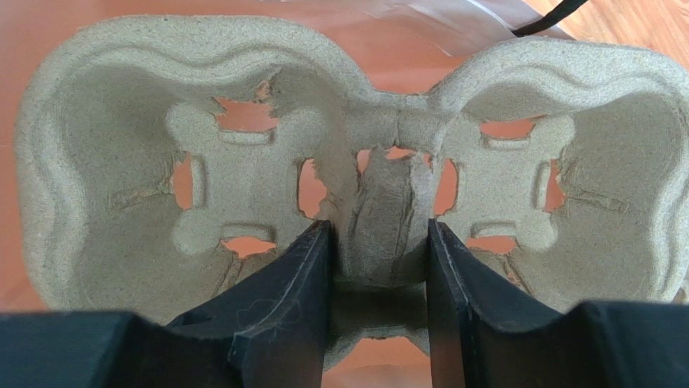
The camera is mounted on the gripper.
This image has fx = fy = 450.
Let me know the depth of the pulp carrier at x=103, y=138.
139 millimeters
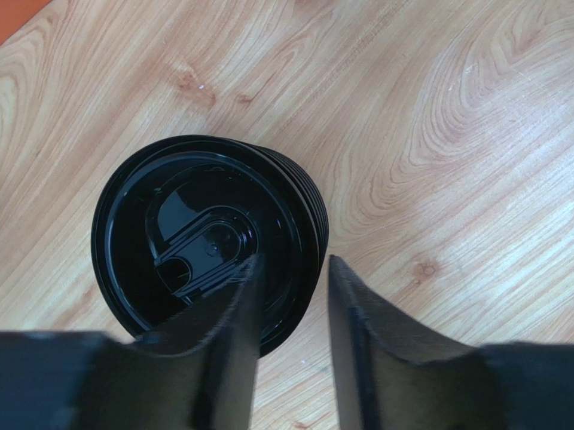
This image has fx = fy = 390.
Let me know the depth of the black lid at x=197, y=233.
164 millimeters
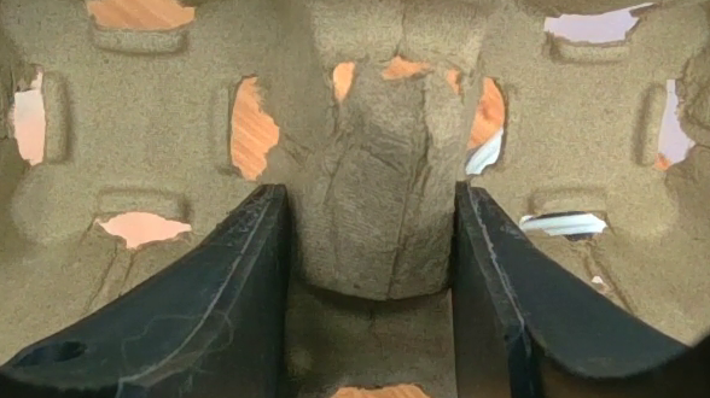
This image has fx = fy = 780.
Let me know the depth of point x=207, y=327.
84 millimeters
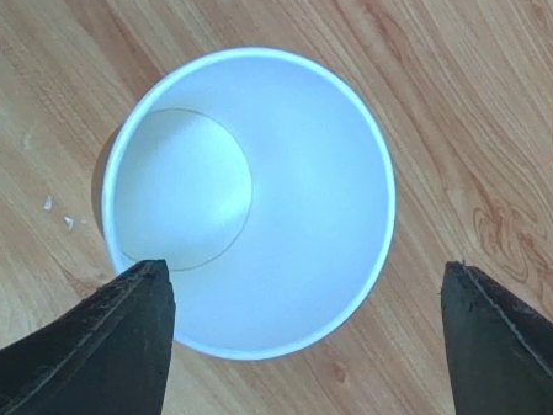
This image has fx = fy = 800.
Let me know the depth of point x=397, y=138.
347 millimeters
